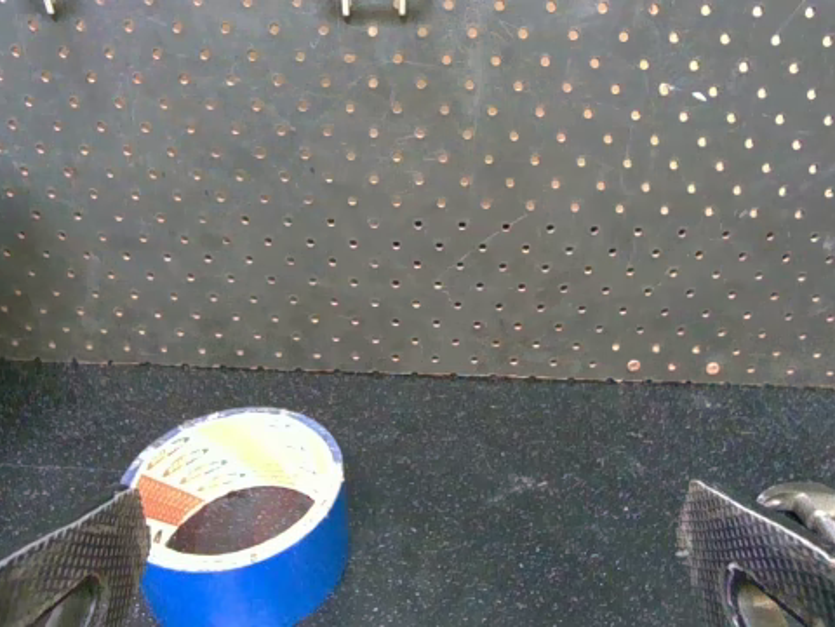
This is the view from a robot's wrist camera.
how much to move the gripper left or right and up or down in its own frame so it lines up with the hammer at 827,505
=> right by 0.202 m, then down by 0.140 m
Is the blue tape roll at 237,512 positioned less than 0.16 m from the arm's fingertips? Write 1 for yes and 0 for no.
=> 0
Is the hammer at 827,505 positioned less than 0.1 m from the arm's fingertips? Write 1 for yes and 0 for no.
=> 0
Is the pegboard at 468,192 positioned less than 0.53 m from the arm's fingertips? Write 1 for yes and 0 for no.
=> 1
